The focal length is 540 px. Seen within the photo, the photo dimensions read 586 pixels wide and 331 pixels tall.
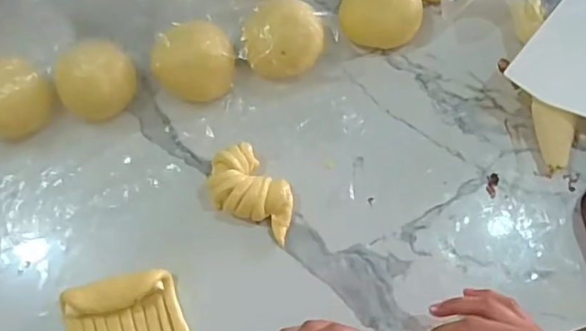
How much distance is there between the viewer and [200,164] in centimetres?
47.3

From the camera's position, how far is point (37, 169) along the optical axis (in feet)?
1.534

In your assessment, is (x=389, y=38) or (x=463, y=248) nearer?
(x=463, y=248)

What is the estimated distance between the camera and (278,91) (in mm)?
491

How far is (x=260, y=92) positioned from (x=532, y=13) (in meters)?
0.265

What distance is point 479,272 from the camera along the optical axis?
17.55 inches

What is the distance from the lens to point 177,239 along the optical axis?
17.89 inches

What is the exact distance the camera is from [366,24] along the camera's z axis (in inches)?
19.47

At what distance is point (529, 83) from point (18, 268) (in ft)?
1.510

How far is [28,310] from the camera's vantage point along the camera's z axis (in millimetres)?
434

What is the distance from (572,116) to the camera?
47.0 cm

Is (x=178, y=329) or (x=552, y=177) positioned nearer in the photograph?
(x=178, y=329)

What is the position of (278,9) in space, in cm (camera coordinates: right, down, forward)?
(-1.2, -13.6, 47.0)

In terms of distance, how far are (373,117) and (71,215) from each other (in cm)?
27.7

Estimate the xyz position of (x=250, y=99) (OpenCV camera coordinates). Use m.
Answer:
(-0.038, -0.060, 0.486)

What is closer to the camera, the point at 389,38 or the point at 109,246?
the point at 109,246

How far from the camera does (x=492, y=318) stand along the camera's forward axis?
377 millimetres

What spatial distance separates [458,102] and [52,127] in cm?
36.6

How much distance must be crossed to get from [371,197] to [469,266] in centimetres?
9.8

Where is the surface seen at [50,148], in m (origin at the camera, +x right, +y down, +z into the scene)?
(-0.213, -0.015, 0.473)

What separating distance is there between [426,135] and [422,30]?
0.360ft
